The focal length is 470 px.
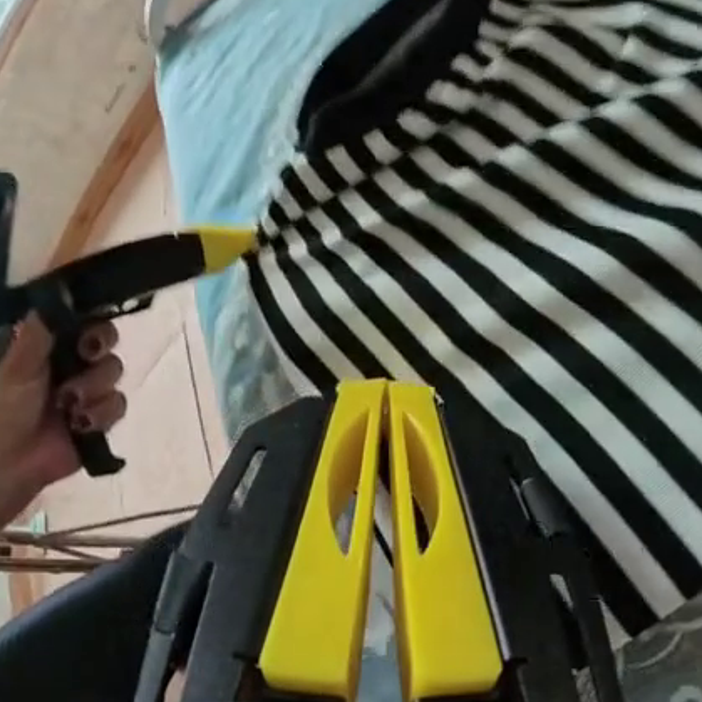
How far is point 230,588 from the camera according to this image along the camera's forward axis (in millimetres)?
67

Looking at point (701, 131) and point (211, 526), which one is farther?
point (701, 131)

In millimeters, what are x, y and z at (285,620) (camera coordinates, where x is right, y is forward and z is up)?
(-10, 63, -40)

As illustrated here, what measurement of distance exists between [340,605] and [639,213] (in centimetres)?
19.0

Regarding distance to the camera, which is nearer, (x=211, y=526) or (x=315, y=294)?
(x=211, y=526)

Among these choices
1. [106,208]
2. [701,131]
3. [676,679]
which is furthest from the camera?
[106,208]

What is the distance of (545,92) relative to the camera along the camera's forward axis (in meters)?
0.205

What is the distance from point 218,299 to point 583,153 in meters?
0.286

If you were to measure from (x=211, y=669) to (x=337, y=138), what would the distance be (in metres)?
0.271

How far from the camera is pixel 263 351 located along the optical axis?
1.033 ft

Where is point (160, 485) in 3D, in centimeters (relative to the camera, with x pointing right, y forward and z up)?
(-77.6, 176.7, -51.9)

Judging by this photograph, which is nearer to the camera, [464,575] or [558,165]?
[464,575]

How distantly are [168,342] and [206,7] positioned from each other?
58.68 inches

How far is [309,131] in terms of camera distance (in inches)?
10.88

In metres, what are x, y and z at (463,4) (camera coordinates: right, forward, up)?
(0.060, 0.230, 0.202)

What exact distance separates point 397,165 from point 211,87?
0.422 meters

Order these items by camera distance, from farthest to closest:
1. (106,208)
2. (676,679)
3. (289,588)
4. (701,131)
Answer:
(106,208) → (701,131) → (676,679) → (289,588)

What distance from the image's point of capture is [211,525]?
3.09 inches

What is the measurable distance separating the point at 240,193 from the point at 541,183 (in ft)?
0.935

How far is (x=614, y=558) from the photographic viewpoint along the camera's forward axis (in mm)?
147

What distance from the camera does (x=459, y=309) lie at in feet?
0.698

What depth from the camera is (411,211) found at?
9.46 inches

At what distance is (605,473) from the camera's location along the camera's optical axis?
6.18 inches
